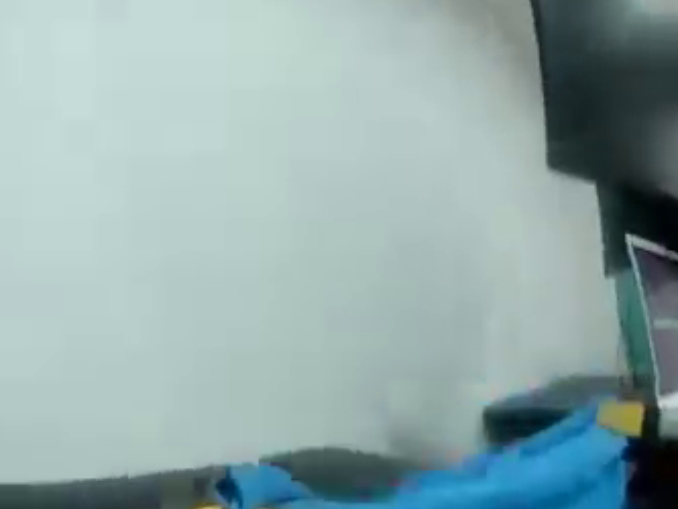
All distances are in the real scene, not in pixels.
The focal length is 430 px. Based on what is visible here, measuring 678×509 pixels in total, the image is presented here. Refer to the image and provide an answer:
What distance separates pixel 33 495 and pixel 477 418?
4.076ft

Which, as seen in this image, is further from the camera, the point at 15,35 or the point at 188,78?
the point at 188,78

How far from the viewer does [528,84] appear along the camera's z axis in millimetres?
2047

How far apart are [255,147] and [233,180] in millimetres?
93

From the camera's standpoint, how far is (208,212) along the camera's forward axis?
72.4cm

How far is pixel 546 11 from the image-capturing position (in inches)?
19.17

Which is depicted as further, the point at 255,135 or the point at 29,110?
the point at 255,135

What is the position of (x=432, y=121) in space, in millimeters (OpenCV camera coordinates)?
(304, -414, 1284)

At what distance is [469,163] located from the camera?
4.571 ft

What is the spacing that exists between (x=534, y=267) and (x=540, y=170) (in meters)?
0.532

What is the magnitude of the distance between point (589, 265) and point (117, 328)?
90.48 inches

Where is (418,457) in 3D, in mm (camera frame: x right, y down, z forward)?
(233, 521, 1049)

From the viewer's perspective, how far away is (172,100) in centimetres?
70.7

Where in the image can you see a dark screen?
(634, 90)

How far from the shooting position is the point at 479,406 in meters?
1.280

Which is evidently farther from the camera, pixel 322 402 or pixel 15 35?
pixel 322 402

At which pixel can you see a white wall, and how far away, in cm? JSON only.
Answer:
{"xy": [145, 194], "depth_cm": 64.7}

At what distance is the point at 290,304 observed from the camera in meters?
0.817

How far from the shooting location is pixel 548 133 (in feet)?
1.679
